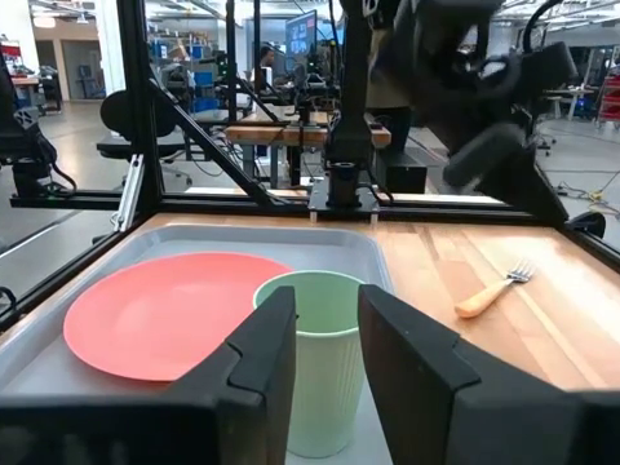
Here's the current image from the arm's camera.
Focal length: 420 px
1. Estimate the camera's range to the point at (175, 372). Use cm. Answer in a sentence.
The point at (175, 372) sits about 34 cm away.
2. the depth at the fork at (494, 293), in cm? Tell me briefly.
Looks like 50 cm.
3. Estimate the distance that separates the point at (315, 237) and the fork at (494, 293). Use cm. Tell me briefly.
Around 26 cm.
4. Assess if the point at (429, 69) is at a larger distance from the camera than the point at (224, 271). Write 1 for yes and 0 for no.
0
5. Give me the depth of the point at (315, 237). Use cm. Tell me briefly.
Somewhere near 64 cm.
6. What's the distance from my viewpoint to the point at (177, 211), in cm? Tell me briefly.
Around 78 cm.
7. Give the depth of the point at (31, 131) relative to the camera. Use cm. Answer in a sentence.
The depth is 75 cm.
